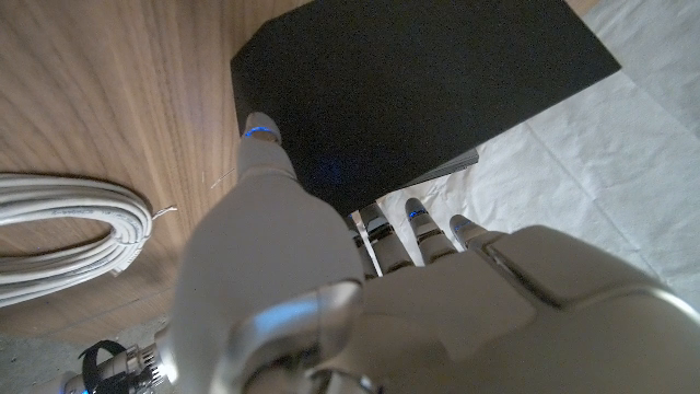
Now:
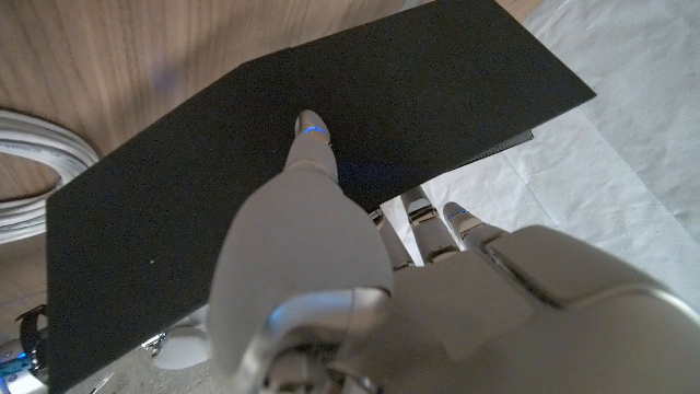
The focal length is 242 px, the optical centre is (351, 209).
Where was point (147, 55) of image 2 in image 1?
[184, 110]
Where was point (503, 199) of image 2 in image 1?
[564, 217]
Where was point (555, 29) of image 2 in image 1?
[632, 17]
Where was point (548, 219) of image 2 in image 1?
[625, 241]
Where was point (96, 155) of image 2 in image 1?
[145, 205]
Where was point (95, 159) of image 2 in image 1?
[144, 209]
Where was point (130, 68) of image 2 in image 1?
[170, 124]
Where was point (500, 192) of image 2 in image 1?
[560, 208]
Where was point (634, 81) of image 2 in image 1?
out of view
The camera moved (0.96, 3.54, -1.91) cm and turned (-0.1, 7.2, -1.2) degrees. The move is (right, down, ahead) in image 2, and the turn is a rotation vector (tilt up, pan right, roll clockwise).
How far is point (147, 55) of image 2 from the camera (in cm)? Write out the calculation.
In image 1: (184, 110)
Lens distortion: small, but non-square pixels can throw off triangulation
Depth by eye ≈ 17.9 cm
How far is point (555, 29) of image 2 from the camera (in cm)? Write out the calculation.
In image 1: (632, 17)
Lens distortion: small, but non-square pixels can throw off triangulation
Depth by eye ≈ 37.4 cm
